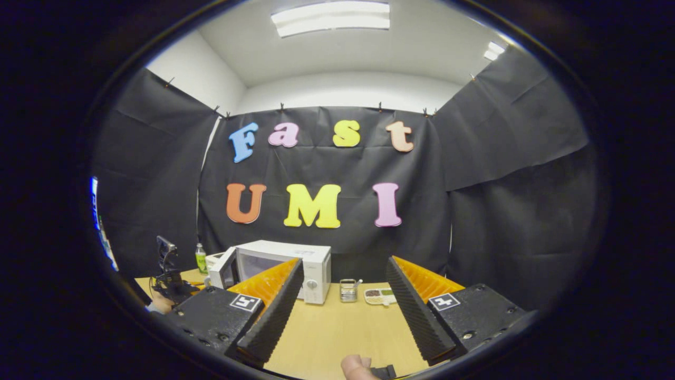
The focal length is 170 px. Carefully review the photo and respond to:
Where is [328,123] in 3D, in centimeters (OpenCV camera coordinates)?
(-7.2, -58.2, 113.3)

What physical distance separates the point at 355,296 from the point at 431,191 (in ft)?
2.796

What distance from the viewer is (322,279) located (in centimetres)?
56.5

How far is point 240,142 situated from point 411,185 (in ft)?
4.257

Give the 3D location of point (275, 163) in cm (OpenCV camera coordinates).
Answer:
(-43.3, -23.7, 108.6)

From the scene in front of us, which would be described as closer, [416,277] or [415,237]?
[416,277]

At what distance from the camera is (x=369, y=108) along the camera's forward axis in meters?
1.159

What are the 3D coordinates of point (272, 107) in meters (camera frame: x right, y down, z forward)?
(-0.557, -0.830, 1.192)

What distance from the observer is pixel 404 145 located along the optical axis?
107.8 centimetres

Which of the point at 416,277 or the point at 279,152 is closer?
the point at 416,277

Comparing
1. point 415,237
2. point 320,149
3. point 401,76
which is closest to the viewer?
point 415,237

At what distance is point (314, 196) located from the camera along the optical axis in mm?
1043

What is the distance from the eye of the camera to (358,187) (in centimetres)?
104.5

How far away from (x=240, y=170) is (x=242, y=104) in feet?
4.786

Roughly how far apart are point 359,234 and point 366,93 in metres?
1.698

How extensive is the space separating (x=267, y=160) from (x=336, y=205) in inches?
23.42

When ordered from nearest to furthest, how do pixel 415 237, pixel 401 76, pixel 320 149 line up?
pixel 415 237, pixel 320 149, pixel 401 76

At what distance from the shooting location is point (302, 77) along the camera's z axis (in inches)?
68.37

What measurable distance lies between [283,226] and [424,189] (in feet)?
3.095

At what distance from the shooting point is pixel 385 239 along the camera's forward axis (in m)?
0.966

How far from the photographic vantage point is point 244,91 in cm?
177.7

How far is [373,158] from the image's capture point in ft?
3.500
